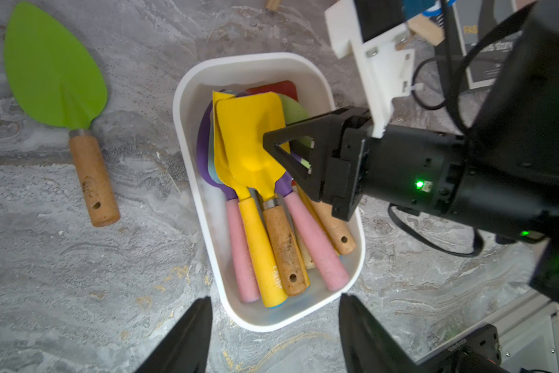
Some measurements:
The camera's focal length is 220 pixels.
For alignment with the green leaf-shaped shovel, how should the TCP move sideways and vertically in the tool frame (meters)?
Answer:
0.206 left / 0.073 up
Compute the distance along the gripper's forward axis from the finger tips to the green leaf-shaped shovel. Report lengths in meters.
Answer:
0.163
